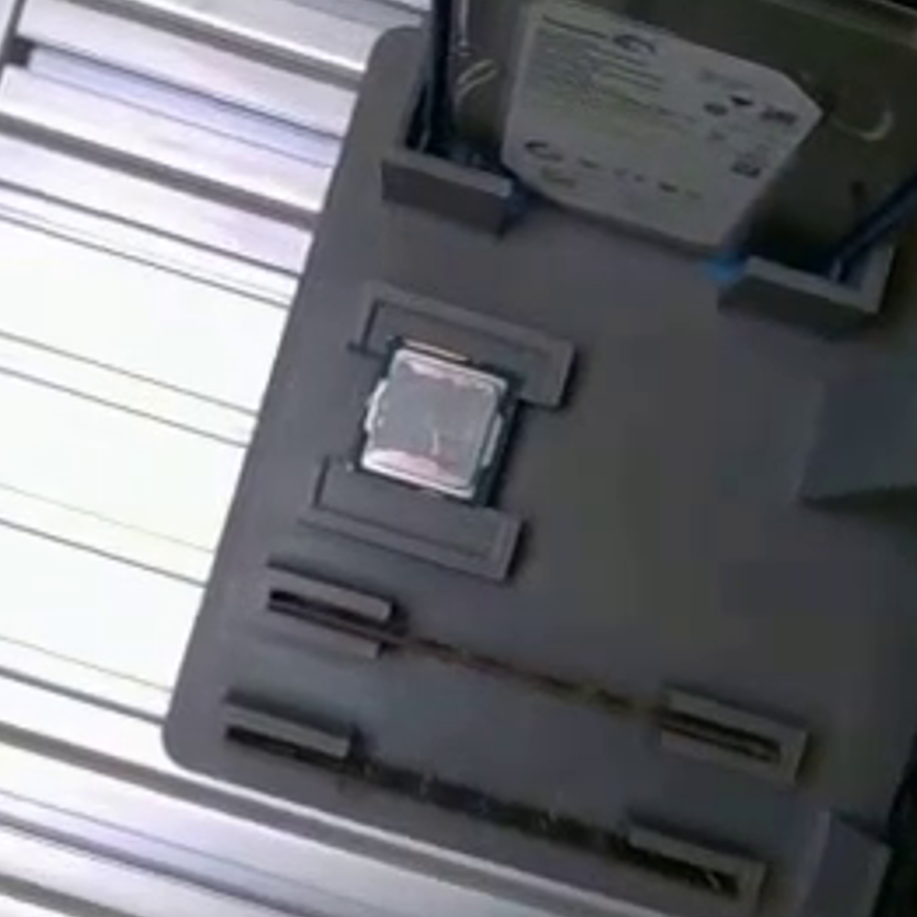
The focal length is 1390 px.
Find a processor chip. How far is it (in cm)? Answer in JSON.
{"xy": [432, 428], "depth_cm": 35.6}
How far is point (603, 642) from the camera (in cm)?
36.8
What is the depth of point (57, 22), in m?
0.372
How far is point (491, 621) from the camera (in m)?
0.368
